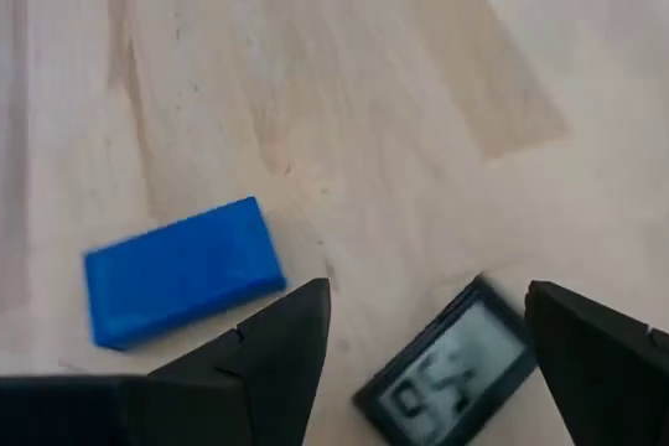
Should the gripper head left in the camera's view if it wants to get sideways closer to the blue block @ (181, 269)?
A) no
B) yes
B)
If the blue block @ (181, 269) and the display were packed in a box in reverse order from how the photo shows them, which side would the blue block @ (181, 269) be on, left or right?
A) right
B) left
A)
Reading the picture downward from its upper edge, which comes last, the display or the blue block @ (181, 269)?
A) the blue block
B) the display
B)
Which direction, left or right, would a camera pan that heads toward the display?
A) right
B) left
A)
Taking the top-left corner as the origin, which would have the maximum y pixel coordinate, the blue block @ (181, 269) or the display?
A) the blue block
B) the display
B)
